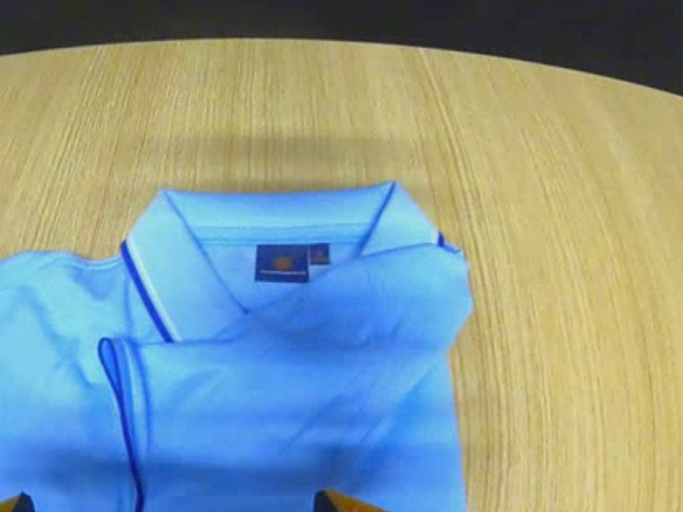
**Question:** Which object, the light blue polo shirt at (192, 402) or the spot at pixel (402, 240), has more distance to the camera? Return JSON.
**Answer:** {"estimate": "spot at pixel (402, 240)"}

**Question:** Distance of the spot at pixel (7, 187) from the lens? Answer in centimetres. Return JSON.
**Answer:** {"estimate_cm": 30}

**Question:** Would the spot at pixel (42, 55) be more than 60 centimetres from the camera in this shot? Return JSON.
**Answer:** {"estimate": false}

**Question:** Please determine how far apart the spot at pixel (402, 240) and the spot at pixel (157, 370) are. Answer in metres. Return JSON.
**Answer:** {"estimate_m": 0.15}

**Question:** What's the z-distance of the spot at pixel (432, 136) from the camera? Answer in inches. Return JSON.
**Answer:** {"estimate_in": 14}

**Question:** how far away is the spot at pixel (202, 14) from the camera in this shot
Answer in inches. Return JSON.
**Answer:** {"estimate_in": 15}

